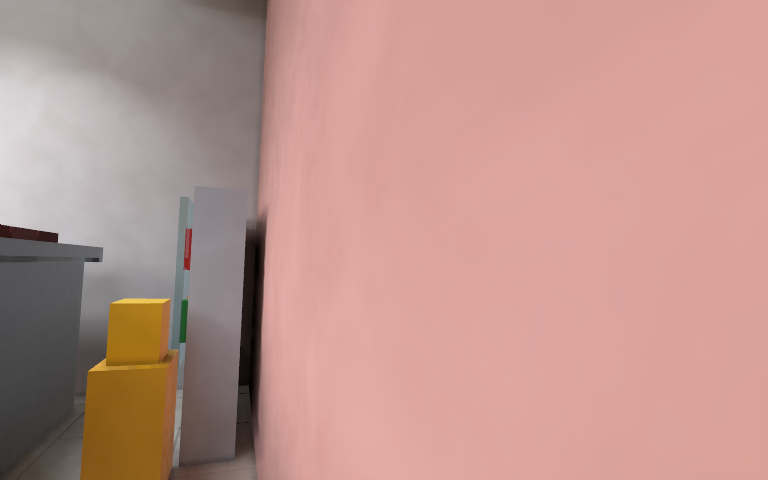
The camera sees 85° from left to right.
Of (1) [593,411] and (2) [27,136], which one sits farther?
(2) [27,136]

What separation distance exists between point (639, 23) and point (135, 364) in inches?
78.35

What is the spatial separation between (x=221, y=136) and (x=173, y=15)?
99.4 centimetres

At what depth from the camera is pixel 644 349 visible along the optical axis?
146mm

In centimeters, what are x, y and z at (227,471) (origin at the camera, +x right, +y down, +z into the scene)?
(-73.4, 108.5, 195.6)

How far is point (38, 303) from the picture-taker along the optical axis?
2.13m

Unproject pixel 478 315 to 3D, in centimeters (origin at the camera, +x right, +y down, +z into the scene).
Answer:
(5.6, 4.4, 24.6)

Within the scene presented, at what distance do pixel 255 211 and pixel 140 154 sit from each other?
36.44 inches

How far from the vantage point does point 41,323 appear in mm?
2173

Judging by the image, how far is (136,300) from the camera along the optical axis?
1828mm

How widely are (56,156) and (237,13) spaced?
175.7 cm

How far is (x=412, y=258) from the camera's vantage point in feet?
1.12

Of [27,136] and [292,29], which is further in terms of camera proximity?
[27,136]

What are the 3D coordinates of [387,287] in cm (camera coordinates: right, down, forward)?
(0.3, 4.5, 39.5)

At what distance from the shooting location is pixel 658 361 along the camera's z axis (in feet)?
0.46

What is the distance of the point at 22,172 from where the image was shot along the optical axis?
2898 millimetres

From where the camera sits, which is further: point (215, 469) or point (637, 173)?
point (215, 469)

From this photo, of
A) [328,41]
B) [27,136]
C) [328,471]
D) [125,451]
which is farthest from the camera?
[27,136]

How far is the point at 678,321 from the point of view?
13.5 centimetres

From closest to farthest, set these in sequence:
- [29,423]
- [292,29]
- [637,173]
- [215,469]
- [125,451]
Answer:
1. [637,173]
2. [292,29]
3. [125,451]
4. [215,469]
5. [29,423]

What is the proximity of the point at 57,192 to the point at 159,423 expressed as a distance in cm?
220.5

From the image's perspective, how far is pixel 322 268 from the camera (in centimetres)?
69.9

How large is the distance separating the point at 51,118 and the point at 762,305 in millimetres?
3877
